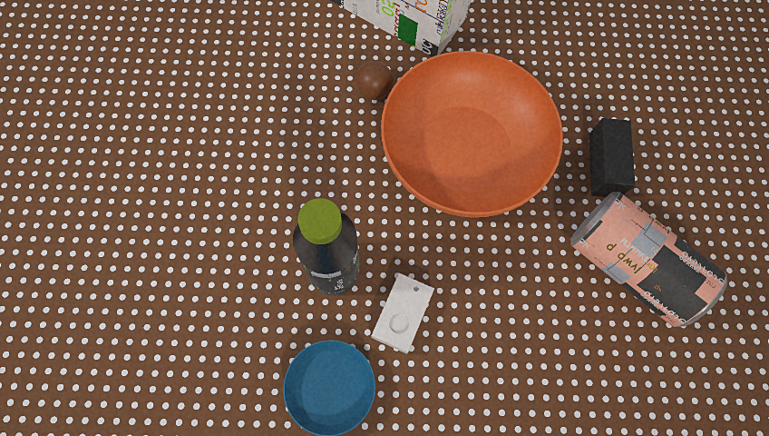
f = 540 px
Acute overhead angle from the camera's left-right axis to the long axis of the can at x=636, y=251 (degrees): 42 degrees
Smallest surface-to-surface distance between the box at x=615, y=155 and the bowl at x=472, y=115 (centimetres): 4.4 cm
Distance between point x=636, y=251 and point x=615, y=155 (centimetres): 10.7 cm
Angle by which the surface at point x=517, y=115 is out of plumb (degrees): 58 degrees
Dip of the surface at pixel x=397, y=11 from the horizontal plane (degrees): 90 degrees
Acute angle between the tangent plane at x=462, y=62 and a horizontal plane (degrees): 71 degrees
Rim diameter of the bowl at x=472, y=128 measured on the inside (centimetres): 17.3 cm
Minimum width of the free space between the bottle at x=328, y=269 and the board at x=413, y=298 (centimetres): 3.4 cm
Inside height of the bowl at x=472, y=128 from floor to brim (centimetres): 4.2 cm
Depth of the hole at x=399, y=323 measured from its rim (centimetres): 0.3 cm
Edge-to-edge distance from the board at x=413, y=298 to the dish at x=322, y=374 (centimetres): 1.7 cm
